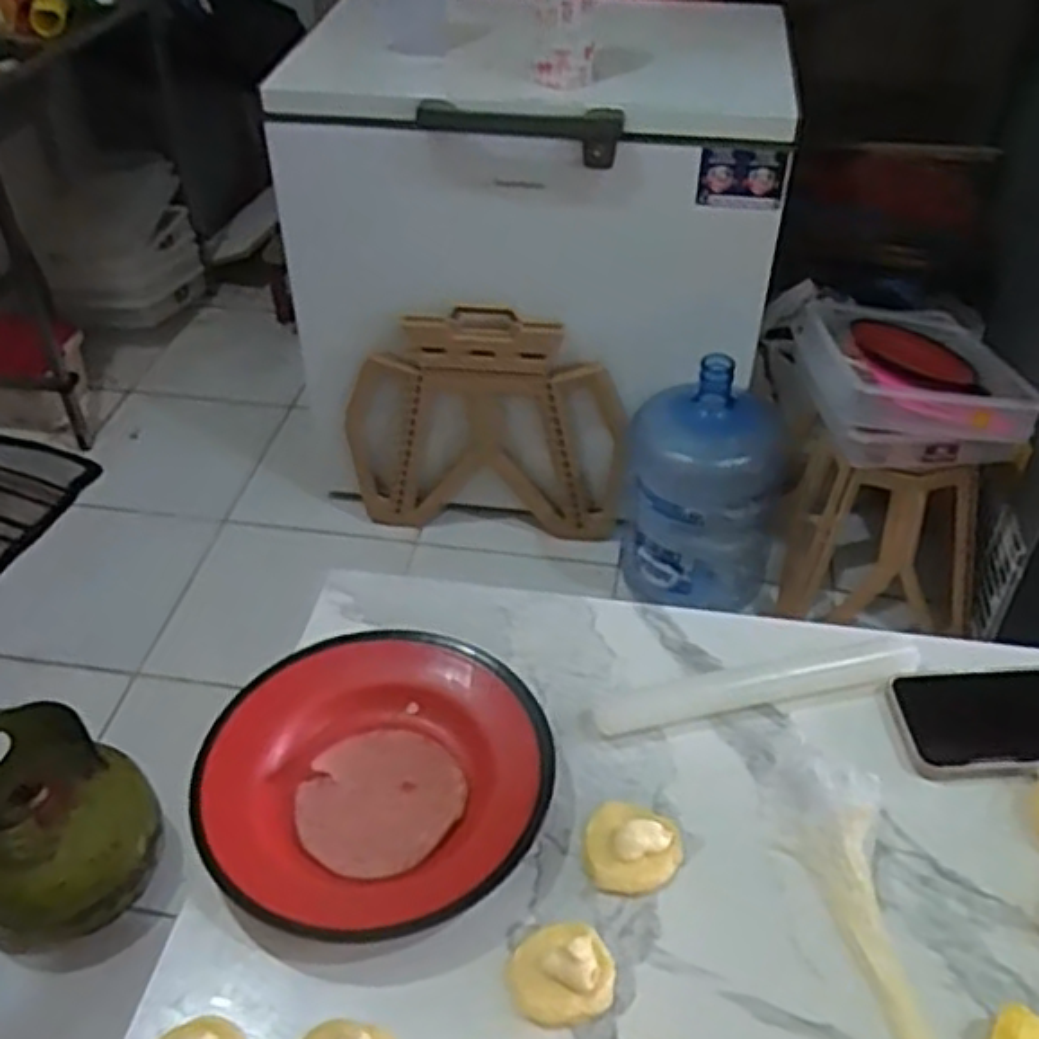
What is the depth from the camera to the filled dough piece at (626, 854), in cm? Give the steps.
Opposite edges: (582, 848), (683, 848)
True size across the line of sight ≈ 5.9 cm
Apparent size = 683 - 582 = 101 px
Focal length ≈ 1010 px
Distance = focal length * true size / apparent size = 1010 * 5.9 / 101 = 59.0 cm
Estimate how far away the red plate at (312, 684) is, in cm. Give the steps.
Opposite edges: (190, 782), (554, 782)
True size across the line of sight ≈ 22.3 cm
Apparent size = 554 - 190 = 364 px
Distance = focal length * true size / apparent size = 1010 * 22.3 / 364 = 61.9 cm
